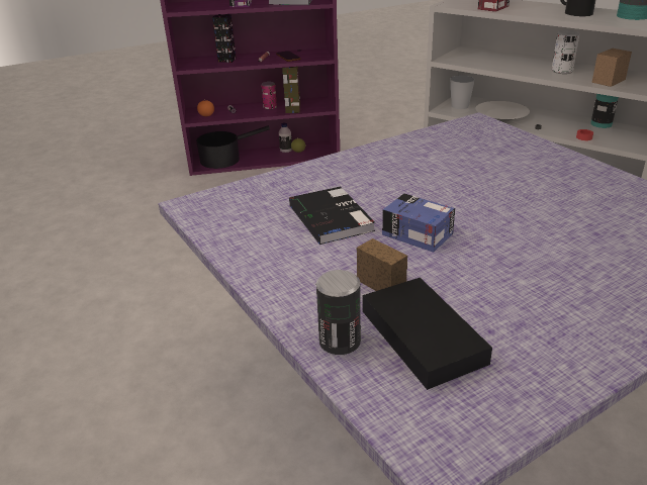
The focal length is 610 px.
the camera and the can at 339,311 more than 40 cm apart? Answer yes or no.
Yes.
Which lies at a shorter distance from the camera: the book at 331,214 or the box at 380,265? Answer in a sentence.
Of the book at 331,214 and the box at 380,265, the one in front from the camera's view is the box.
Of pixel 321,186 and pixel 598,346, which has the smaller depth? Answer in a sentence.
Between pixel 321,186 and pixel 598,346, the one that comes first in depth is pixel 598,346.
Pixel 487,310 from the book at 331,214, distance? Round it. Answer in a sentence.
A string stretched from pixel 487,310 to the book at 331,214 would measure 41 cm.
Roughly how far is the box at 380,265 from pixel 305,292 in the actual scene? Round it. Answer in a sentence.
The segment joining the box at 380,265 and pixel 305,292 has a length of 15 cm.
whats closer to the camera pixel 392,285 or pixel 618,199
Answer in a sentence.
Between pixel 392,285 and pixel 618,199, the one more in the foreground is pixel 392,285.
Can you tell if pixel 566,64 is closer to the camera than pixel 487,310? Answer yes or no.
No.
